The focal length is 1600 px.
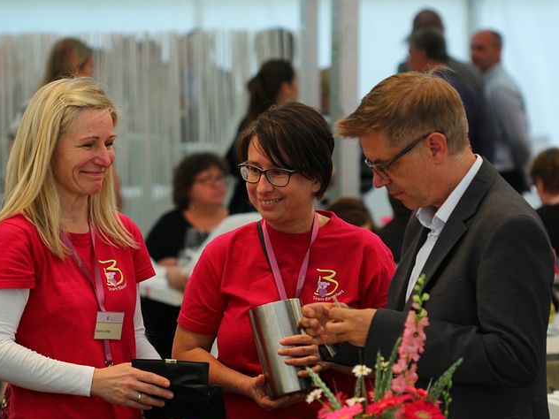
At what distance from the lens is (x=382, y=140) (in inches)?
129

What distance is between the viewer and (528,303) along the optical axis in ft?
10.0

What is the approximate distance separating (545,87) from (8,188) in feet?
29.6

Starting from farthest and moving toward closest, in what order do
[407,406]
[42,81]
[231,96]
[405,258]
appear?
[231,96] → [42,81] → [405,258] → [407,406]

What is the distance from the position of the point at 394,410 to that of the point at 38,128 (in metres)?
1.50

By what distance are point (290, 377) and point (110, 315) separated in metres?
0.52

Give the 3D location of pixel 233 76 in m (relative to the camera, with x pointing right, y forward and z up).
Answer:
(-0.30, 10.49, 0.87)

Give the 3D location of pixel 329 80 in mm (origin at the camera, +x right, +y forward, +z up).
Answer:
(307, 9853, 791)

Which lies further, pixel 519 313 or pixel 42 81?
pixel 42 81

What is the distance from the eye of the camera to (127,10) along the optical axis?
33.8 feet

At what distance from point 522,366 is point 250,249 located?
1066mm

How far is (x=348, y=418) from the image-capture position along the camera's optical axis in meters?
2.59

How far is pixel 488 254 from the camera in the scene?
3091mm

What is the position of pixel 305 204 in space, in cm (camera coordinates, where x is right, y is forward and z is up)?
(6, 395, 1)

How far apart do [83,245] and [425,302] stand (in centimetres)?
101

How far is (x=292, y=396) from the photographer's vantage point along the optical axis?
3.62 m

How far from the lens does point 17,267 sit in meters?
3.62

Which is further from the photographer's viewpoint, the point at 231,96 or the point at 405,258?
the point at 231,96

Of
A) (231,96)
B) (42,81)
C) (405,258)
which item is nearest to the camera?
(405,258)

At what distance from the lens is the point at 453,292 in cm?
318

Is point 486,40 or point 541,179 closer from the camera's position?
point 541,179

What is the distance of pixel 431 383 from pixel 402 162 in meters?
0.46

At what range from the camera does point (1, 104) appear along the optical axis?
9876 millimetres
